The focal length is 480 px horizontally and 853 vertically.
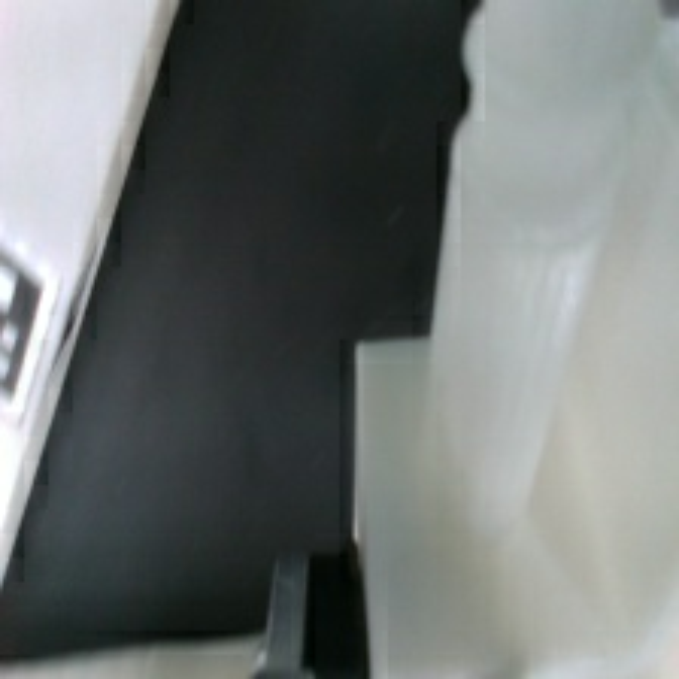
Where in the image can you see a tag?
(25, 304)

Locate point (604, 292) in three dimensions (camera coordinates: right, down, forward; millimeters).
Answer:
(70, -6, 130)

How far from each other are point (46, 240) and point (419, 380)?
0.306 feet

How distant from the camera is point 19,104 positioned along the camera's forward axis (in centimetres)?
9.4

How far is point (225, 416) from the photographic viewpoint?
15.5 centimetres

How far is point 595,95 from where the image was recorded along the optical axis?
11.5 centimetres

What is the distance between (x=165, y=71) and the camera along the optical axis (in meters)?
0.12

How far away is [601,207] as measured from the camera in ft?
0.40

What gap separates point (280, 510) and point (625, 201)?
0.12 meters

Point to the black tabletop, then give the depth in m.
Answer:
[274,334], 0.148 m

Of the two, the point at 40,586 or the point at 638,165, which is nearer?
the point at 638,165

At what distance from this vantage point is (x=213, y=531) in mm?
168

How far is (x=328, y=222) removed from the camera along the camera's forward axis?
138 mm

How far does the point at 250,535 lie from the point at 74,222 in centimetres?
8.9

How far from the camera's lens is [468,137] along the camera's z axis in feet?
0.39

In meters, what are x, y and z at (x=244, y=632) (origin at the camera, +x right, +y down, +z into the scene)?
(-0.038, 0.064, 0.182)

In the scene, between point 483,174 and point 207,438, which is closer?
point 483,174

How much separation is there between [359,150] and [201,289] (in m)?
0.05

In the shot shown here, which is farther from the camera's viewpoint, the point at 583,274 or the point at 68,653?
the point at 68,653
